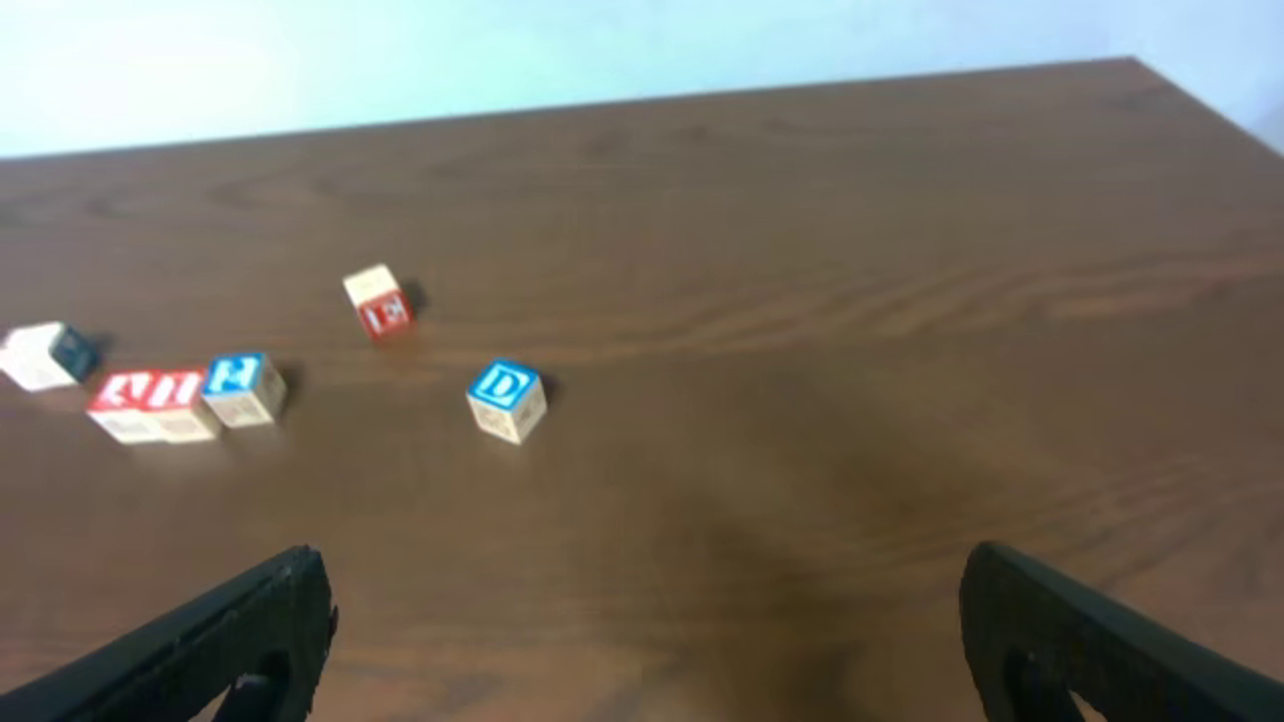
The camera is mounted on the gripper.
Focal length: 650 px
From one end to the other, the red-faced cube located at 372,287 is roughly 42 mm.
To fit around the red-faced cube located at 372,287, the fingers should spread 30 mm.
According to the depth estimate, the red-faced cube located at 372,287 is 415 mm from the camera.
